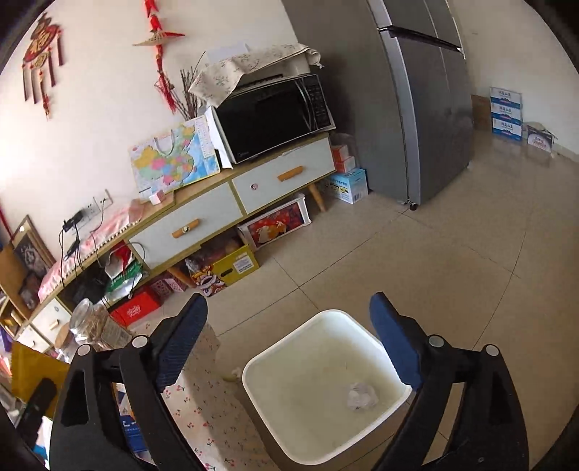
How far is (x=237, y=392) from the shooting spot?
20.80 inches

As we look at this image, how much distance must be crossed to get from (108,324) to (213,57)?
1.148 m

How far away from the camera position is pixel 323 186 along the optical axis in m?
1.281

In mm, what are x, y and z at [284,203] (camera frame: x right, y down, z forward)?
(-24, -154, 1031)

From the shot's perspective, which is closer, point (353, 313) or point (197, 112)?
point (353, 313)

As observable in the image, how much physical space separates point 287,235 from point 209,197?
1.414ft

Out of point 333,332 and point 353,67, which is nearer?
point 333,332

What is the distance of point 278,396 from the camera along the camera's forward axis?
1.235ft

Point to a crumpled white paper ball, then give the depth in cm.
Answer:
[361, 396], 38.3 cm

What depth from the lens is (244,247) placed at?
88.5 centimetres

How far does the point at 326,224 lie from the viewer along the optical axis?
1067mm

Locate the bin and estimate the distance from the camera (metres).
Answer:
(254, 374), 0.339 metres

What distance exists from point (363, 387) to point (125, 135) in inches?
50.78

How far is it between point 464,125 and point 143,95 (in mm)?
1703

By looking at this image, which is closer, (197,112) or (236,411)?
(236,411)

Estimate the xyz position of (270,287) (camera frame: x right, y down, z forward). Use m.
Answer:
(-0.076, 0.196, 0.853)

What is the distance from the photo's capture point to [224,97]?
2.036 feet

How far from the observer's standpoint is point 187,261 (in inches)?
35.52

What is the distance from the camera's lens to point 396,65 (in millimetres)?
570
